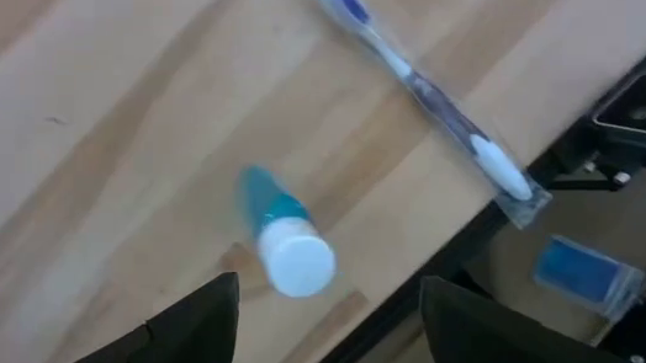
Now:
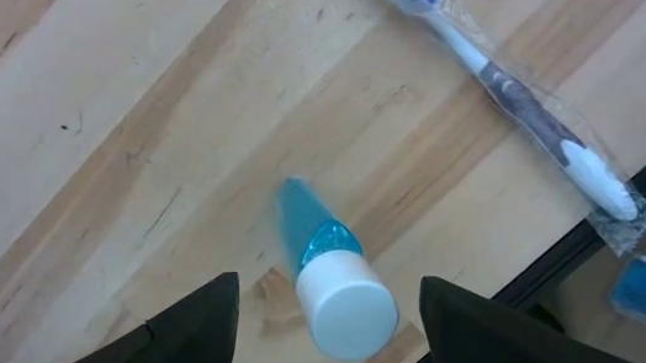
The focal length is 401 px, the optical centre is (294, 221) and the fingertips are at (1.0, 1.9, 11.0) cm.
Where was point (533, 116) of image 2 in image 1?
[448, 115]
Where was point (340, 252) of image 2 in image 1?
[292, 218]
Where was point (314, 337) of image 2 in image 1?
[273, 284]
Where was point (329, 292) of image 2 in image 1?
[279, 245]
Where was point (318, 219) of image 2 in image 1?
[277, 196]
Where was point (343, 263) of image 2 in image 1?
[293, 225]
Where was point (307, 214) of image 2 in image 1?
[268, 193]
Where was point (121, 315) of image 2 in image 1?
[105, 284]
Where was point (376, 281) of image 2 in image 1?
[317, 236]
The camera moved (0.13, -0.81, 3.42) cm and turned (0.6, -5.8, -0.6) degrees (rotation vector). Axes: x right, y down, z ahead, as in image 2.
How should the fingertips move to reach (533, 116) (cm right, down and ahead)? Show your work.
In image 1: (448, 115)
Lens distortion: small
Corrected for the turn = (448, 115) rotated by (-0.6, 5.8, 0.6) degrees = (497, 117)
Parallax in x = 497 - 533 = -36 px
Pixels from centre = 497 - 294 = 203 px
Depth = (focal length * move right - pixels from centre * move ahead) / parallax = (401 * 0.13 - 203 * 3.42) / (-36) = (52.13 - 694.26) / (-36) = -642.13 / (-36) = 17.8 cm
Right of the camera = (x - centre x) * depth / focal length = (533 - 294) * 17.8 / 401 = 10.6 cm
Down from the camera = (y - centre y) * depth / focal length = (116 - 221) * 17.8 / 401 = -4.7 cm
Offset = (right, down, depth) - fingertips = (10.6, -4.7, 17.8) - (1.0, 1.9, 11.0) = (9.6, -6.6, 6.8) cm
Would closing now pinch that exact spot? no
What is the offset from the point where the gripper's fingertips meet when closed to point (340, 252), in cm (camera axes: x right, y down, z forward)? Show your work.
In image 1: (292, 218)
Lens distortion: small
Corrected for the turn = (292, 218) rotated by (-0.6, 5.8, 0.6) degrees = (333, 222)
Parallax in y = 222 - 252 = -30 px
Pixels from centre = 222 - 221 = 1 px
Depth = (focal length * move down - pixels from centre * move ahead) / parallax = (401 * (-0.81) - 1 * 3.42) / (-30) = (-324.81 - 3.42) / (-30) = -328.23 / (-30) = 10.9 cm
Right of the camera = (x - centre x) * depth / focal length = (340 - 294) * 10.9 / 401 = 1.3 cm
Down from the camera = (y - centre y) * depth / focal length = (252 - 221) * 10.9 / 401 = 0.8 cm
Offset = (right, down, depth) - fingertips = (1.3, 0.8, 10.9) - (1.0, 1.9, 11.0) = (0.3, -1.1, -0.1) cm
Would closing now pinch that exact spot? maybe
